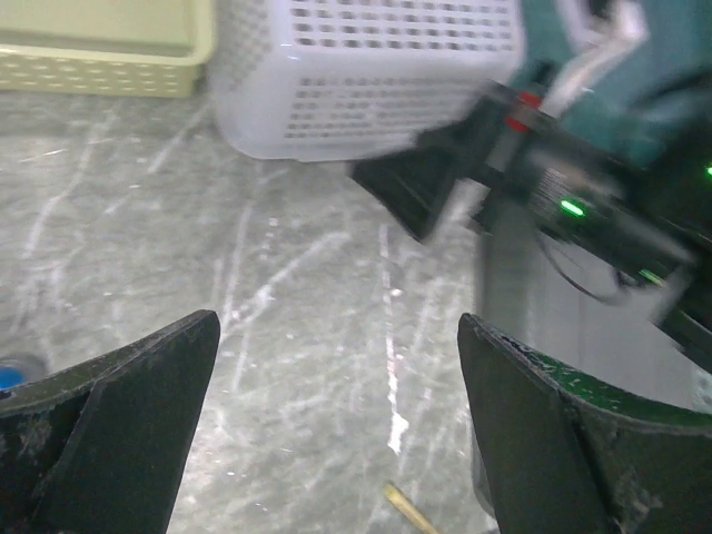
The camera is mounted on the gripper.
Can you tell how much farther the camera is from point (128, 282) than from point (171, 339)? Roughly 21.6 cm.
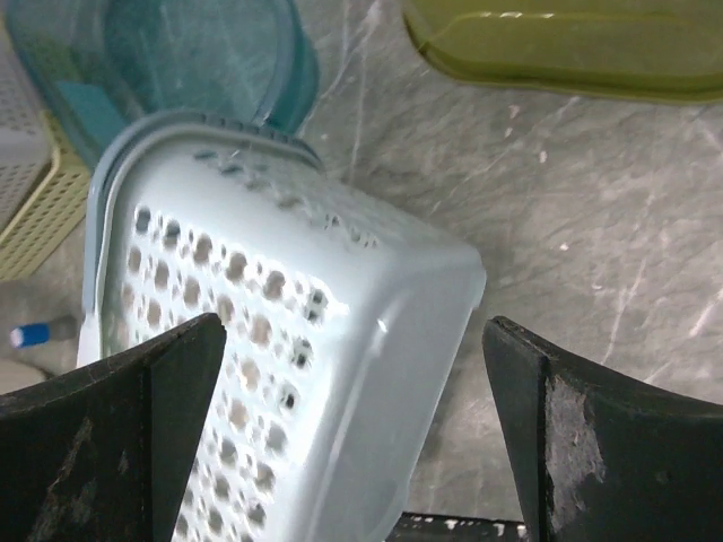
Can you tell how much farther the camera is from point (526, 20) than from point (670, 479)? Roughly 16.6 cm.
